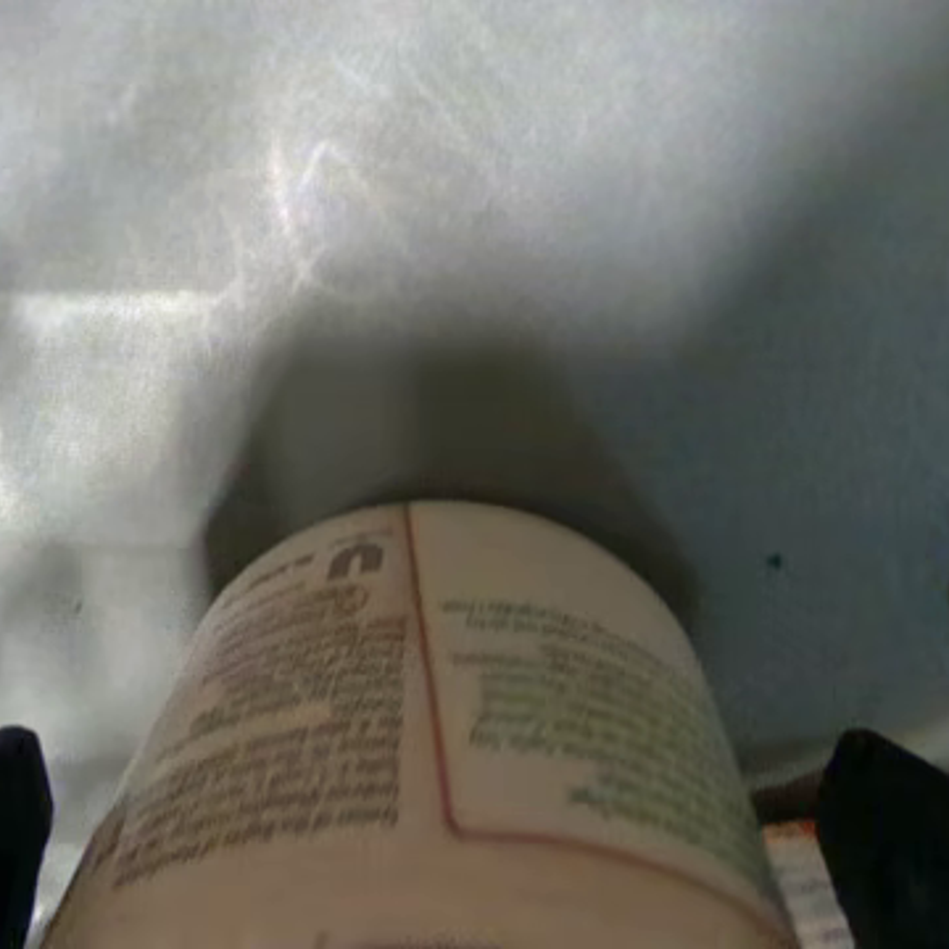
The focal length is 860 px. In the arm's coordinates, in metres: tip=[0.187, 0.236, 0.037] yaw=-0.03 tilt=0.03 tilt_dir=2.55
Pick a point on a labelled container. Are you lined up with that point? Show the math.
Labelled container: pixel (433, 773)
Where the gripper would land: (422, 652)
Error right in the picture: about 0.002 m
Error up in the picture: about 0.024 m (measured parallel to the ground, though from here the point appears below the landing spot)
Picture right, in the arm's axes = (cos(yaw), sin(yaw)) = (cos(-0.03), sin(-0.03)) = (1.000, -0.030)
Picture up, in the arm's axes = (-sin(yaw), cos(yaw)) = (0.030, 1.000)
Move = error right * picture right + error up * picture up = 0.002 * (1.000, -0.030) + 0.024 * (0.030, 1.000) = (0.003, 0.024) m
Goal = tip + move = (0.187, 0.236) + (0.003, 0.024) = (0.190, 0.260) m
Length of the move = sqrt(0.003^2 + 0.024^2) = 0.024 m
Lined up (within 0.02 m)? 0.024 >= 0.02, so no
